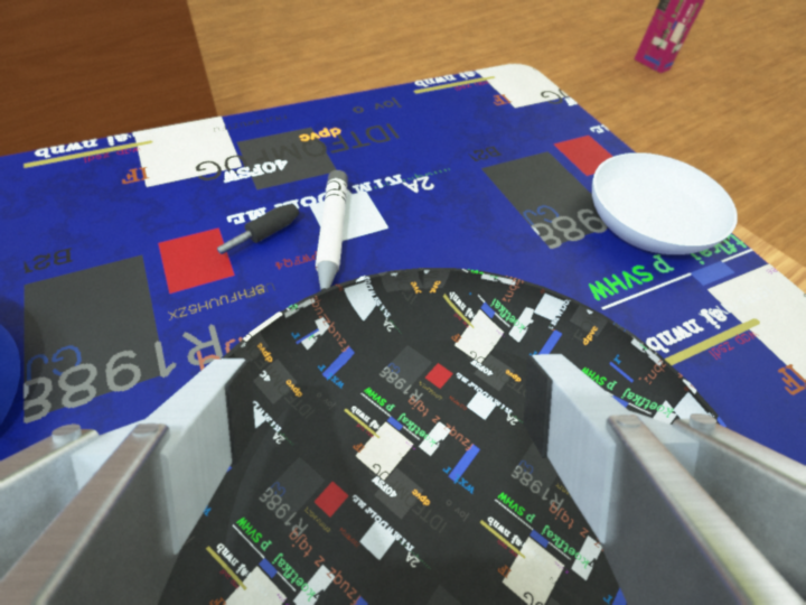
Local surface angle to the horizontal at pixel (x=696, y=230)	0 deg
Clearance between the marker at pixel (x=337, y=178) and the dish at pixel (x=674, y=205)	134 mm
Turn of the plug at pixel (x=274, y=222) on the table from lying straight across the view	45 deg
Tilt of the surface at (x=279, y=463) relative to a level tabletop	0 deg
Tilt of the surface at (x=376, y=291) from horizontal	59 deg
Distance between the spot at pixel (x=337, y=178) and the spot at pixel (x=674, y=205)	191 mm
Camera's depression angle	52 deg
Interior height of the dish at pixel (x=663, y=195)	12 mm
